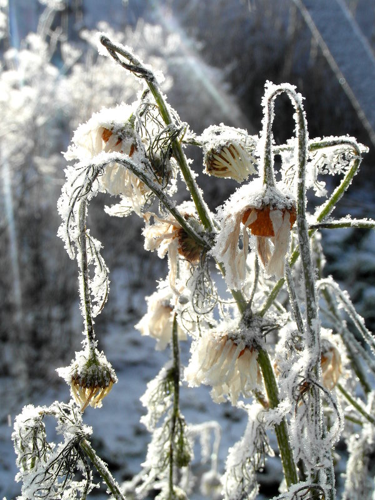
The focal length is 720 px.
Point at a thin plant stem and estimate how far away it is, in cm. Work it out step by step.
Position in the image: (309, 289)
Opposite edges: (287, 89), (330, 498)
Apparent size = √((330 − 287)² + (498 − 89)²) = 411 px
True size ≈ 8.2 cm
Distance from the camera = focal length × true size ÷ apparent size = 720 × 8.2 ÷ 411 = 14.4 cm
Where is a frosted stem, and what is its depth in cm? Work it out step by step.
Position in the image: (167, 122)
Opposite edges: (104, 35), (212, 229)
Apparent size = √((212 − 104)² + (229 − 35)²) = 222 px
True size ≈ 4.9 cm
Distance from the camera = focal length × true size ÷ apparent size = 720 × 4.9 ÷ 222 = 15.9 cm
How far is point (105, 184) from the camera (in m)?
0.17
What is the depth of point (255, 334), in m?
0.18
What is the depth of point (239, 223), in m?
0.15
